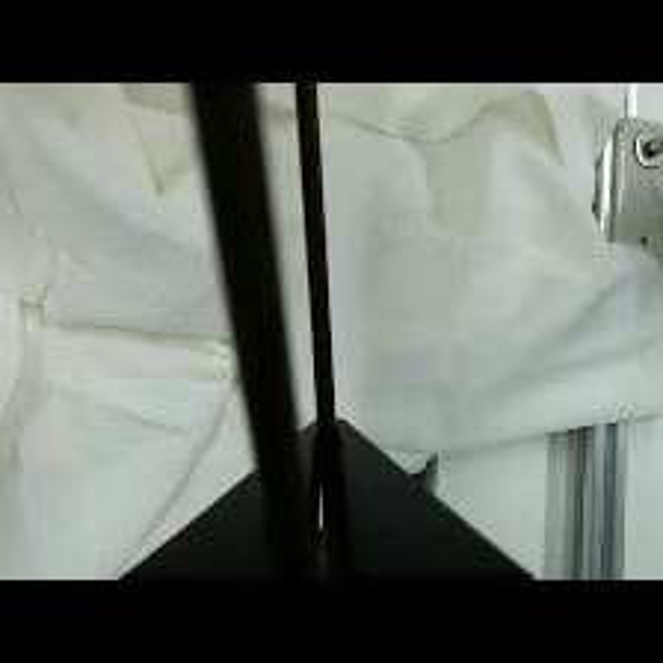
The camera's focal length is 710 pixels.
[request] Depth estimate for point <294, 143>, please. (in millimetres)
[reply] about 308 mm
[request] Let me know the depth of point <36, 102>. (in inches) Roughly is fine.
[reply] about 11 in
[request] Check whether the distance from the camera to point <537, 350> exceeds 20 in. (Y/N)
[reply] N
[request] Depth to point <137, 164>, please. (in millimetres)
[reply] about 282 mm
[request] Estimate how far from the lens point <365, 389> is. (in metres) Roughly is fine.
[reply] about 0.30 m
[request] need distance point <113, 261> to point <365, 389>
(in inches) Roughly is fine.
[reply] about 4 in
